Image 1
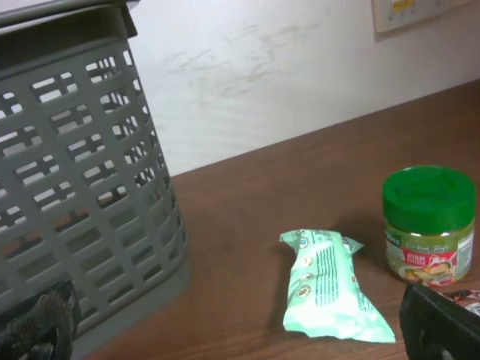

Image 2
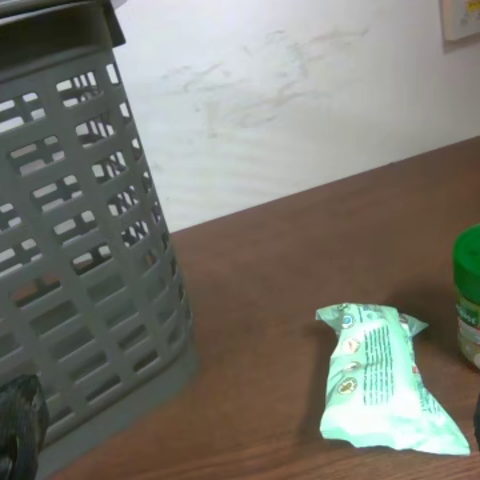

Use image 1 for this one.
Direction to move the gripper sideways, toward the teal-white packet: right.
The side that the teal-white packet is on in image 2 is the right.
